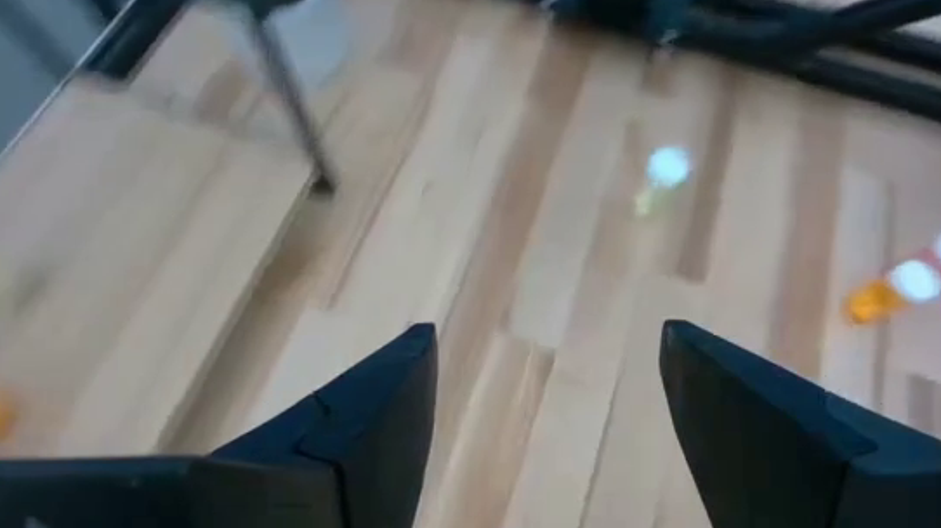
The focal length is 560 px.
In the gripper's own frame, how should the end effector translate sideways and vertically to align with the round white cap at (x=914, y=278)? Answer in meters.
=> The alignment correction needed for the round white cap at (x=914, y=278) in the gripper frame is 0.251m right and 0.080m down.
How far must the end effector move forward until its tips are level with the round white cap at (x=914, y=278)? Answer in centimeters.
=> 22.7cm in the pointing direction.
